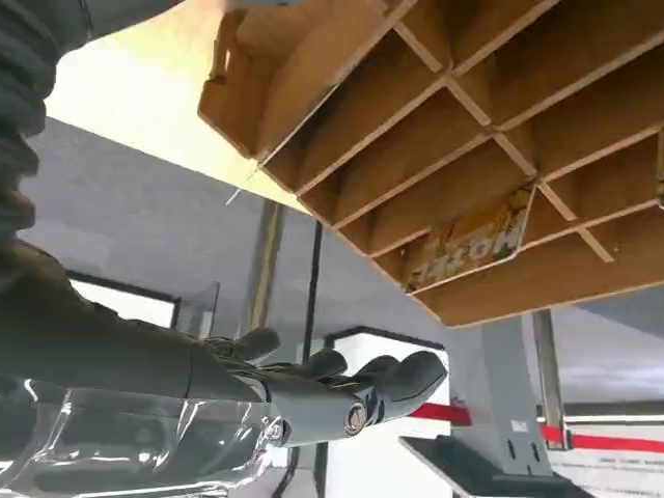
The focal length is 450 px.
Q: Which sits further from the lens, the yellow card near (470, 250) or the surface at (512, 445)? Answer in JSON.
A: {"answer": "surface at (512, 445)"}
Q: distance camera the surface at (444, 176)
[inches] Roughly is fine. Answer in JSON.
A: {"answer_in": 8}
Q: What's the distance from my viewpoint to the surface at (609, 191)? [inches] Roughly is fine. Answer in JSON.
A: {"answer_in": 7}
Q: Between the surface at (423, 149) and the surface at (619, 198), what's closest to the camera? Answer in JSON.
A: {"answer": "surface at (619, 198)"}
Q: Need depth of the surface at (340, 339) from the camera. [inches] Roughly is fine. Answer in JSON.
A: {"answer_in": 144}
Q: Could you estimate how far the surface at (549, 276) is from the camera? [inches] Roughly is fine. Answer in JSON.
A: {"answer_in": 8}
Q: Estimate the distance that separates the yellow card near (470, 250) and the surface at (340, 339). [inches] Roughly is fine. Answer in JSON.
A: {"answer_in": 140}
